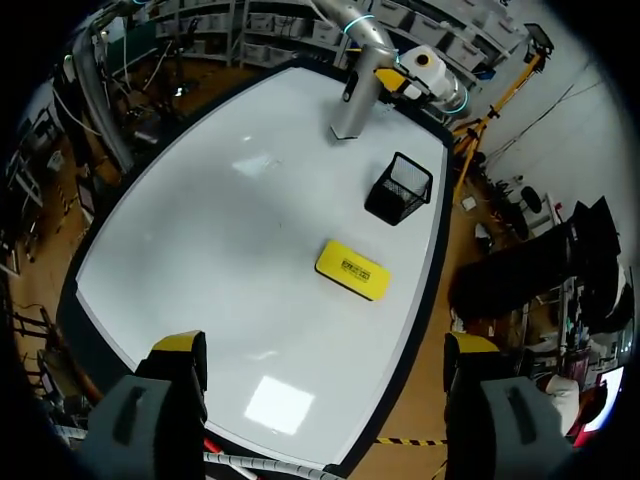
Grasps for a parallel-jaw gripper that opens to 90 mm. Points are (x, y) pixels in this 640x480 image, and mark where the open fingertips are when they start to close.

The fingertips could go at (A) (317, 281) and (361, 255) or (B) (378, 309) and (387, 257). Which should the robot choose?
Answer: A

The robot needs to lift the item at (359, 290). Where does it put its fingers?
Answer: [[345, 302], [356, 247]]

